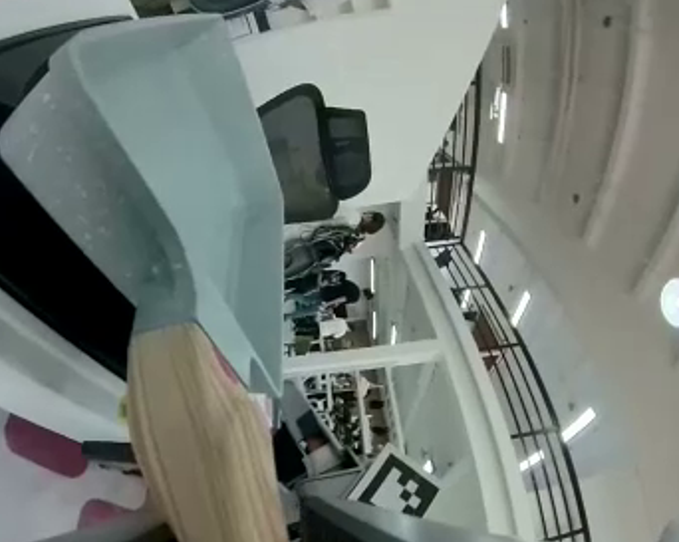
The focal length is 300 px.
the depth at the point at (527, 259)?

Along the camera's viewing axis, the point at (527, 259) is 648 cm out.

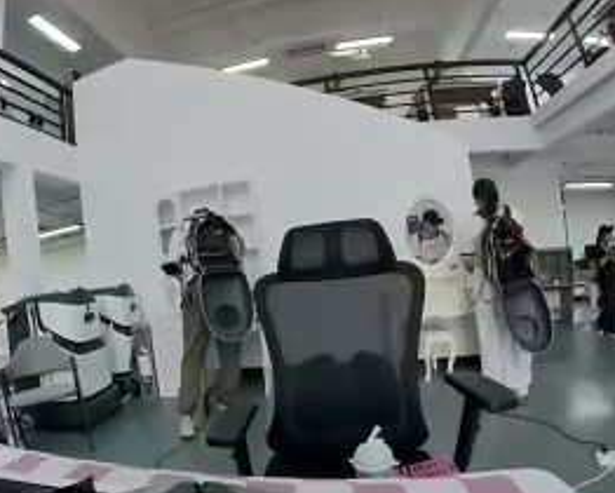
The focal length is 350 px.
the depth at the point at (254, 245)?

Along the camera's viewing axis, the point at (254, 245) is 332 cm out.

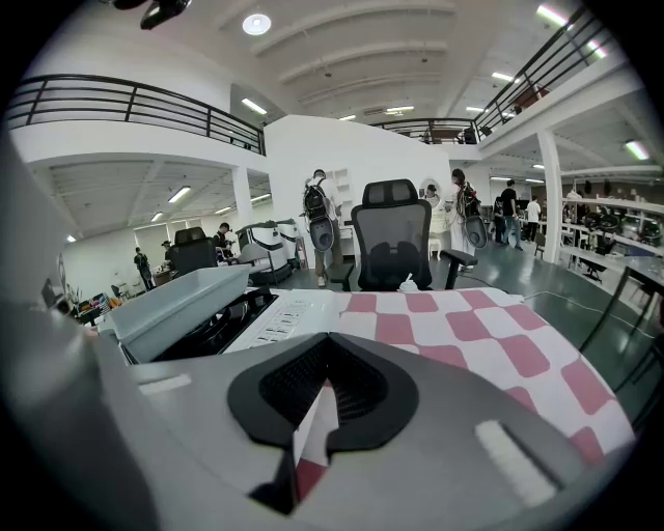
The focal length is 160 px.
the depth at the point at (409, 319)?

Along the camera's viewing axis, the point at (409, 319) is 28 cm out.

